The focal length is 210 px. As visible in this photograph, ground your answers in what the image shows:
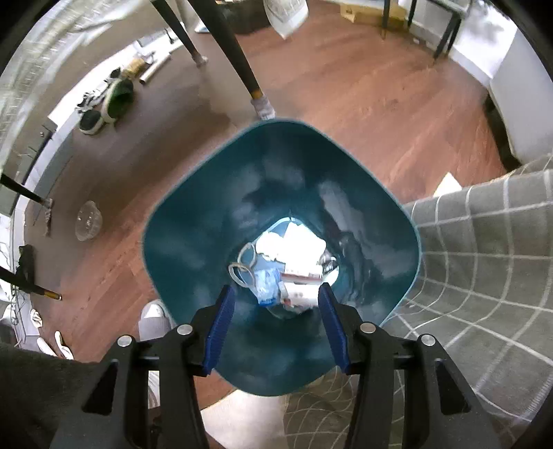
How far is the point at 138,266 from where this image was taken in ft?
1.598

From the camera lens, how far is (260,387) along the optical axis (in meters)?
0.147

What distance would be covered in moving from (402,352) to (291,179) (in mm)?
297

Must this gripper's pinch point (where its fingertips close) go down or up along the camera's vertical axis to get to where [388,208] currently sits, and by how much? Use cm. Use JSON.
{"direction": "up", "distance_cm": 6.0}

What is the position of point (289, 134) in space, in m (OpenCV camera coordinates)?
(0.015, -0.109, 0.217)

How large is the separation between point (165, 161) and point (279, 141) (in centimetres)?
48.2

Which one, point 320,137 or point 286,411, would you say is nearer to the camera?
point 320,137

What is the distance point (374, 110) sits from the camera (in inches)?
20.74

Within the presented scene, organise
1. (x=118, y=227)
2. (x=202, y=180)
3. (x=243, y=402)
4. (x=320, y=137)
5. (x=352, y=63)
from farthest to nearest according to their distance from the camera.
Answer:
1. (x=352, y=63)
2. (x=118, y=227)
3. (x=243, y=402)
4. (x=202, y=180)
5. (x=320, y=137)

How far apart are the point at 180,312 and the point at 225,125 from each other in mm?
551

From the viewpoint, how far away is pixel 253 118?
55.4 centimetres

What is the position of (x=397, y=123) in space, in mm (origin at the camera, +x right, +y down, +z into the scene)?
(372, -336, 509)

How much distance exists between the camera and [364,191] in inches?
8.01

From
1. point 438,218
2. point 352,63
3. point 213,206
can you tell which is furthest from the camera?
point 352,63

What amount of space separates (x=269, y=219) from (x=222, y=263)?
0.136 metres

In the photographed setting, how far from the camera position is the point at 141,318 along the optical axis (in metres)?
0.425

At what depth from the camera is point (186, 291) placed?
22.2 cm

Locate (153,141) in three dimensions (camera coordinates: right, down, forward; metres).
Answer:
(-0.415, -0.312, 0.586)

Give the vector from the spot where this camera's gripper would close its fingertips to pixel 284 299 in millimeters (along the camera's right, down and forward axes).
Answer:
(16, 91, 263)

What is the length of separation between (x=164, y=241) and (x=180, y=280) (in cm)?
4.9

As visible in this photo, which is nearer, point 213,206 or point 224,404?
point 213,206

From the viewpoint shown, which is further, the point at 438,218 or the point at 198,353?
the point at 438,218

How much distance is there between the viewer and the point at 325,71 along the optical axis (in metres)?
0.587

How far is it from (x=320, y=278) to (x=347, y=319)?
1.093 ft

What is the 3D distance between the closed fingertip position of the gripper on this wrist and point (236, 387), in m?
0.099

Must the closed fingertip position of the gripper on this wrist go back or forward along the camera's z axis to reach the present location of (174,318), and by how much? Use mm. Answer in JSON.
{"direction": "forward", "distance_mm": 34}

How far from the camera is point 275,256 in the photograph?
421 millimetres
